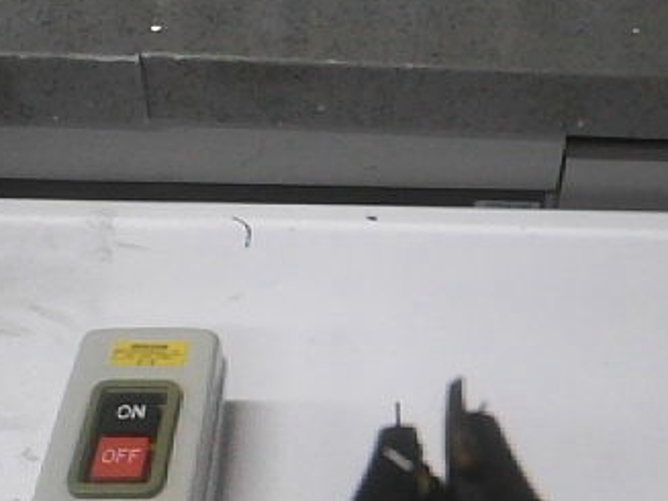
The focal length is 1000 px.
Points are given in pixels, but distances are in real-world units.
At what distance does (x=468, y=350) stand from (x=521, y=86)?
0.137 metres

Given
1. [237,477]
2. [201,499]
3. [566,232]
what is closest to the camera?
[201,499]

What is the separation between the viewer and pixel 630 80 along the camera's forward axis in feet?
1.635

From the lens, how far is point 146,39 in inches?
20.41

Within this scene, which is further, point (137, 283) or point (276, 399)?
point (137, 283)

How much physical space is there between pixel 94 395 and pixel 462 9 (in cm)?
29.4

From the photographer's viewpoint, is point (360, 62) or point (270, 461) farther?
point (360, 62)

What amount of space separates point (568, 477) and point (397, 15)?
263 mm

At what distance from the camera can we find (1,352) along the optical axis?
0.483 meters

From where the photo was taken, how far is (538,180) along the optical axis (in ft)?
1.850

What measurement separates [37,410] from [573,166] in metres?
0.303

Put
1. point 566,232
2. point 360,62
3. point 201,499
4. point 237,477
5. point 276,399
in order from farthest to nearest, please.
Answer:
point 566,232
point 360,62
point 276,399
point 237,477
point 201,499

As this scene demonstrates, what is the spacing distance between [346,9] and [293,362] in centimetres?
19.9

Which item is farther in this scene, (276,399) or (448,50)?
(448,50)

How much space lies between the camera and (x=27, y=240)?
1.785 feet

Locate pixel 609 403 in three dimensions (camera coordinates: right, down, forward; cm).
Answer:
(12.6, 7.0, 45.3)

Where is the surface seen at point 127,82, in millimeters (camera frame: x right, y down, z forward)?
(-102, -84, 512)

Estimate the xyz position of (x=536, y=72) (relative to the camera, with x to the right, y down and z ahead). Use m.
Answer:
(0.102, -0.090, 0.500)

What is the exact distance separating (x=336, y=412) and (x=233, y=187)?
175mm

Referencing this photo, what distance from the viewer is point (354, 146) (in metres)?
0.552

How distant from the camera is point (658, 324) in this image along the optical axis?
493mm

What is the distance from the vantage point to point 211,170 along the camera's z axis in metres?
0.567

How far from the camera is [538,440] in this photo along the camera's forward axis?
43.9cm
